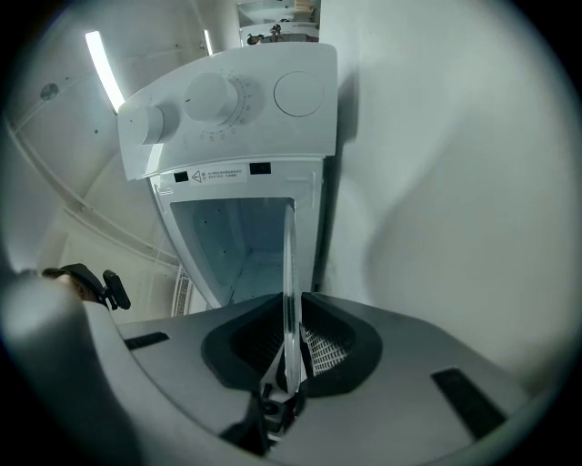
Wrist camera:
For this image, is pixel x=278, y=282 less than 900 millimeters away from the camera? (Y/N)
Y
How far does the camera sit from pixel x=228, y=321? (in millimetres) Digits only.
62
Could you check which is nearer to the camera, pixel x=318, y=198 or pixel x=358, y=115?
pixel x=358, y=115
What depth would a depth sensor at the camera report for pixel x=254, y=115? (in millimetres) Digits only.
82
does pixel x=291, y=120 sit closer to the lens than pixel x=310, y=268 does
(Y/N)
Y
